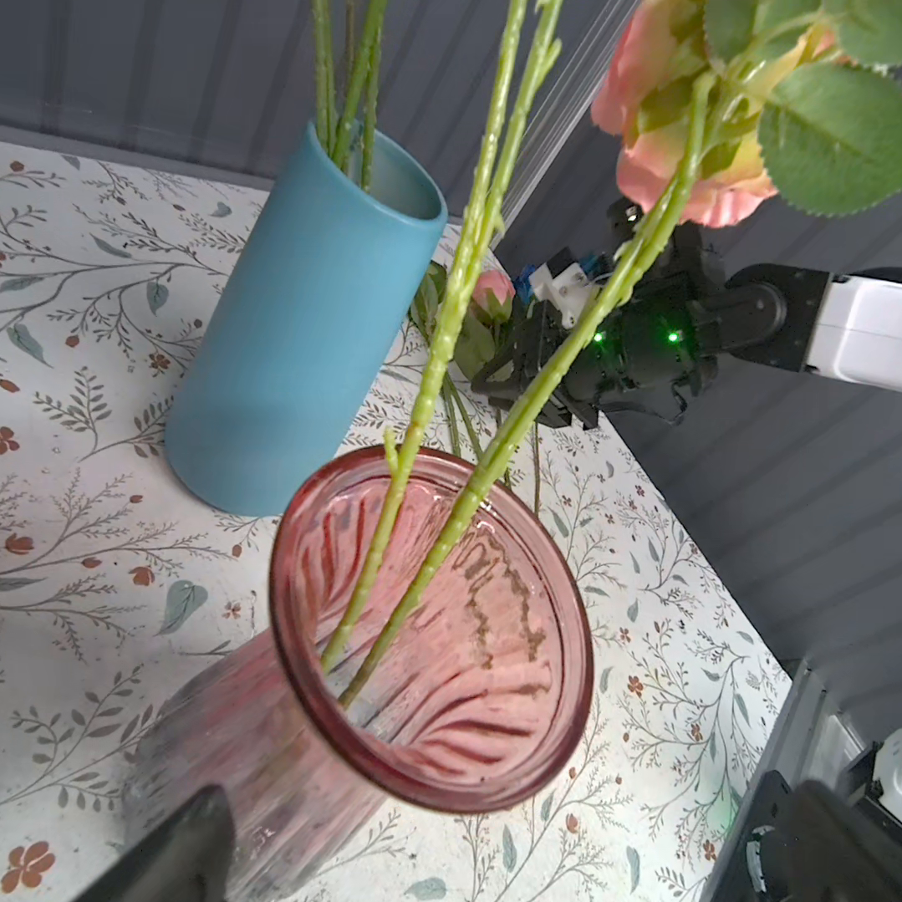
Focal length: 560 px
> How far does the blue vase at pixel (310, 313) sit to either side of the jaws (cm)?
Left: 9.4cm.
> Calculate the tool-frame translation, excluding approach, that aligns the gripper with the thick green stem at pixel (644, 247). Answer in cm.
Right: 3.8cm, up: 7.4cm.
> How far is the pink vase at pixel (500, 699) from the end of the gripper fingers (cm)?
8.1cm.
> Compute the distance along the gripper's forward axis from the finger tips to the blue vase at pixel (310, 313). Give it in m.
0.212m.
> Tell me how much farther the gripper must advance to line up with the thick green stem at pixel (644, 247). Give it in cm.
10.8cm.
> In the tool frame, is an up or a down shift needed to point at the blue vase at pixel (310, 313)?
Up.
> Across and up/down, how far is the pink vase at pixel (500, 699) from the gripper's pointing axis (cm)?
Left: 0.2cm, down: 4.5cm.
